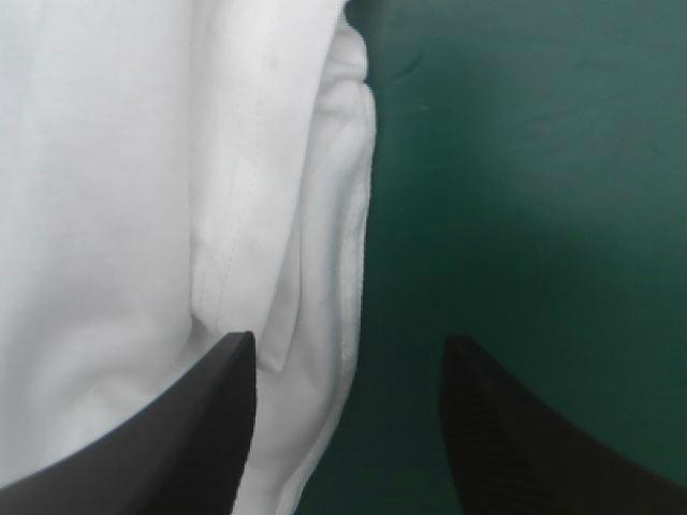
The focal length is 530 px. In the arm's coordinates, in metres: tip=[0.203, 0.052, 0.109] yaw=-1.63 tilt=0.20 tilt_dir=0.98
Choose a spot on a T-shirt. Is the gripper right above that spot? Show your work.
T-shirt: pixel (162, 193)
Going straight down, the gripper lands at: (366, 316)
Gap right in the picture ≈ -0.048 m
Gap up in the picture ≈ 0.038 m
Picture right, in the arm's axes = (cos(yaw), sin(yaw)) = (cos(-1.63), sin(-1.63)) = (-0.059, -0.998)
Picture up, in the arm's axes = (-sin(yaw), cos(yaw)) = (0.998, -0.059)
Move = gap right * picture right + gap up * picture up = -0.048 * (-0.059, -0.998) + 0.038 * (0.998, -0.059) = (0.041, 0.046) m
New position = tip + move = (0.203, 0.052) + (0.041, 0.046) = (0.244, 0.098) m
Length of the move = sqrt(0.041^2 + 0.046^2) = 0.062 m
Lined up (within 0.02 m)? 0.062 >= 0.02, so no
